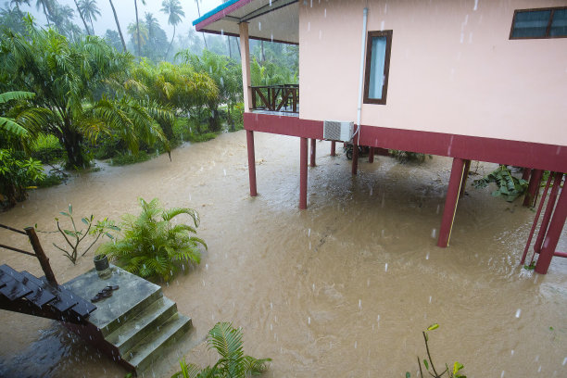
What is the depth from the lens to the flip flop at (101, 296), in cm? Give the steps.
Edges: (90, 300), (113, 291)
Real span across the line of sight ≈ 37.6 cm
Span in pixels = √((113 - 90)² + (300 - 291)²) = 25 px
Focal length ≈ 280 px
Depth = focal length · real span / span in pixels = 280 · 37.6 / 25 = 421.1 cm
